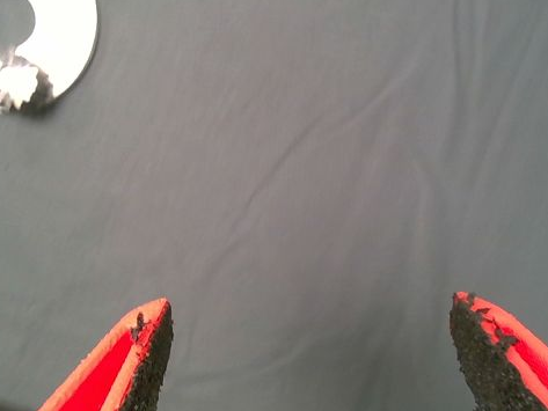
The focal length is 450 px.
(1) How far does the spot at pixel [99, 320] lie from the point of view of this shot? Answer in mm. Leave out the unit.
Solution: 353
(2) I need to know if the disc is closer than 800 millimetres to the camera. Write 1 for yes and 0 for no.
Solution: 1
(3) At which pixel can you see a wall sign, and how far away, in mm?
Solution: no wall sign in this image
